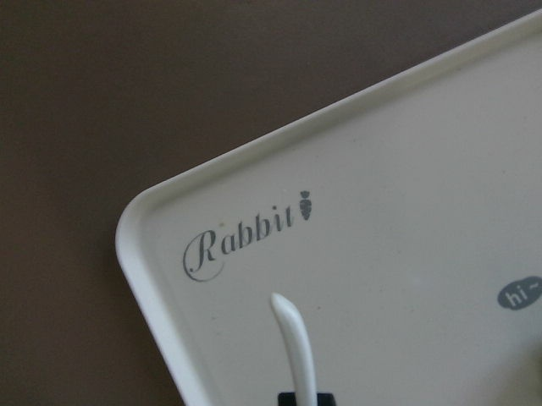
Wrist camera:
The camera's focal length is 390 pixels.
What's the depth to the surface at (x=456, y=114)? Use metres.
0.224 m
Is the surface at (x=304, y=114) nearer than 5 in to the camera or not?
Nope
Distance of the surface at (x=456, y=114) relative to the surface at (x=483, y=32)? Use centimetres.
4.9 cm
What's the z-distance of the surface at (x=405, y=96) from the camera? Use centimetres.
22.5 cm
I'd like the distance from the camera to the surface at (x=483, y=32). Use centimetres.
22.3 cm
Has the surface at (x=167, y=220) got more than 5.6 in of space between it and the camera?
Yep
